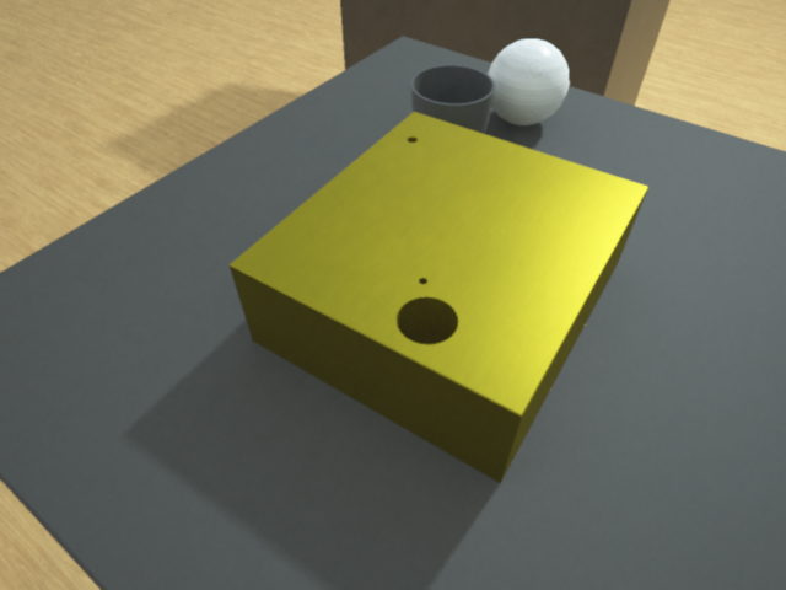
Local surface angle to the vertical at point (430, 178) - 90°
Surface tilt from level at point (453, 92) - 84°
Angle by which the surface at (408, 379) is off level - 90°
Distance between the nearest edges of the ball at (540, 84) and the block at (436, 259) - 100 mm
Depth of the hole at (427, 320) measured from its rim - 26 mm
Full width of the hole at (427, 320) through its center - 28 mm
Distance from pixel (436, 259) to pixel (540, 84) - 231 mm
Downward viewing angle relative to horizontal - 47°
